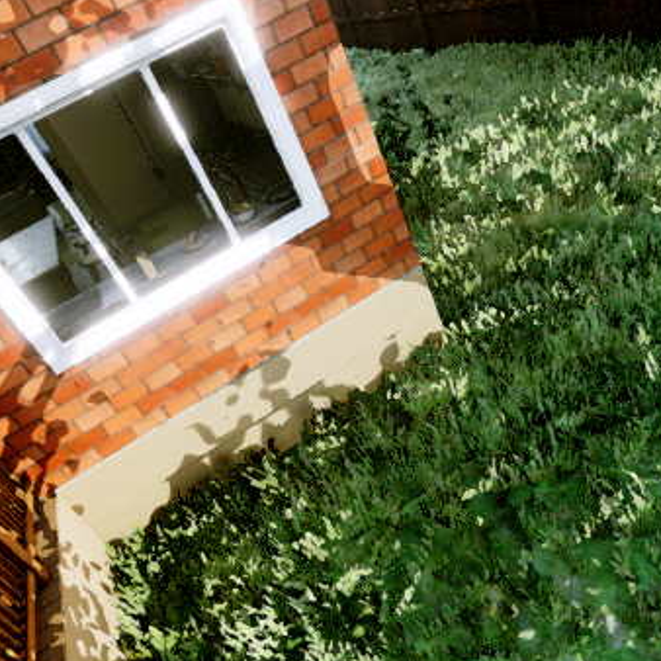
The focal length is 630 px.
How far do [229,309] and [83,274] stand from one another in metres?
4.25

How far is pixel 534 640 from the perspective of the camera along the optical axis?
9.62ft

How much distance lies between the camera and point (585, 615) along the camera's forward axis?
294 centimetres

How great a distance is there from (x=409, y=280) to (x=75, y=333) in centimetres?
235

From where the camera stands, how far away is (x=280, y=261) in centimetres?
422

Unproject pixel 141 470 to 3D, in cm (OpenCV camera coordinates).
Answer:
(-132, 99, 436)

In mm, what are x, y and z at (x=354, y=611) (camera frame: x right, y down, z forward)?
(136, 1540, 3357)

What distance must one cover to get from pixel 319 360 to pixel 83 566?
2061 mm

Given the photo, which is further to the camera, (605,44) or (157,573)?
(605,44)

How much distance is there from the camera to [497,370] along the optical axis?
4426 millimetres

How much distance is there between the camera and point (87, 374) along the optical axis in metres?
3.97

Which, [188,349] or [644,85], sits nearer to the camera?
[188,349]

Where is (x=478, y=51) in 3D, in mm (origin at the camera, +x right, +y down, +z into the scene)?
(2566, -4799, 11011)

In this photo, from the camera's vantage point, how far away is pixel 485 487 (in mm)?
3748

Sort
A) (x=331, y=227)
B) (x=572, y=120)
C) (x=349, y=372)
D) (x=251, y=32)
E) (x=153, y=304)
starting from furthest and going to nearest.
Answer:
(x=572, y=120) → (x=349, y=372) → (x=331, y=227) → (x=153, y=304) → (x=251, y=32)

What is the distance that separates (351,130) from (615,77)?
231 inches

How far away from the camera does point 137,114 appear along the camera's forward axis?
8078 millimetres

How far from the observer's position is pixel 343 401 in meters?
4.78

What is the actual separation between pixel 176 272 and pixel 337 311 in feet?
3.80

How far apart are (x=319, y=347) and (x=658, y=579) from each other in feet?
8.42

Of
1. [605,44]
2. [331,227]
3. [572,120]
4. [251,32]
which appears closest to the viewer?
[251,32]

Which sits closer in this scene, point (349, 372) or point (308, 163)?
point (308, 163)

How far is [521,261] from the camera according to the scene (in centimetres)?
551
